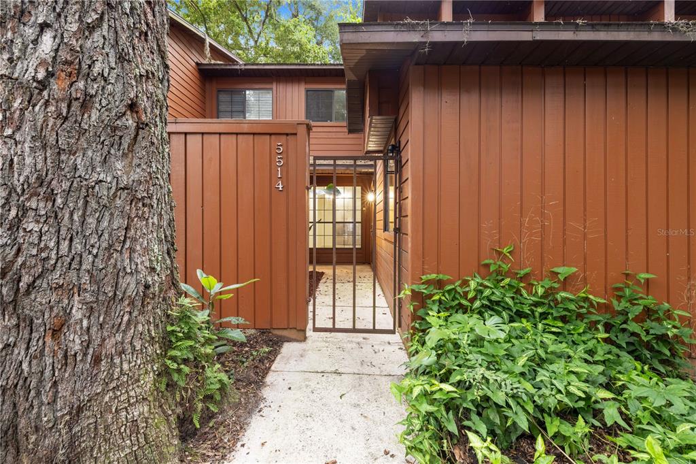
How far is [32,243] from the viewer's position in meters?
1.05

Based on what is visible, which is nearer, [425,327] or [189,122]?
[425,327]

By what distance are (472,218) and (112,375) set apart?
2.48m

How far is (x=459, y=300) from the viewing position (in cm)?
208

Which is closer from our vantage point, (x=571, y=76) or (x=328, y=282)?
(x=571, y=76)

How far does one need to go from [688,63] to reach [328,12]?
40.8 ft

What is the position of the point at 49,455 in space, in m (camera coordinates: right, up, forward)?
(-1.20, -0.90, 1.06)

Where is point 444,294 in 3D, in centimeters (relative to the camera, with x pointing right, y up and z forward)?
(78, -51, 213)

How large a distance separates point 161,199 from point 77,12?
808 millimetres

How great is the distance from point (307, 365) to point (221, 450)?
2.90 ft

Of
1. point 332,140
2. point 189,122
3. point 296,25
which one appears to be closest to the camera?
point 189,122

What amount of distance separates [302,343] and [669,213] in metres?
3.41

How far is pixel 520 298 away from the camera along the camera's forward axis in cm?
204

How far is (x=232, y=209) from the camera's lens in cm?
259

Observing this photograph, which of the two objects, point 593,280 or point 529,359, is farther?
point 593,280

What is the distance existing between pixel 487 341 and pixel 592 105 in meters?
2.22

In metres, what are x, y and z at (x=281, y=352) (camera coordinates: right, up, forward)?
(-0.61, -1.10, 2.41)

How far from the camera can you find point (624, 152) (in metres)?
2.23

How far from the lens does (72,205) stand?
1.09 m

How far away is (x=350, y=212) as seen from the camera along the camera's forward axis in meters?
7.78

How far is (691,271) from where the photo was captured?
2.24 m

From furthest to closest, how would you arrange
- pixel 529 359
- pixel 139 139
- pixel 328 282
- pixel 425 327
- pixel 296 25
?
pixel 296 25 → pixel 328 282 → pixel 425 327 → pixel 529 359 → pixel 139 139

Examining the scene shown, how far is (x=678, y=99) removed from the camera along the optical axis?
7.27 feet
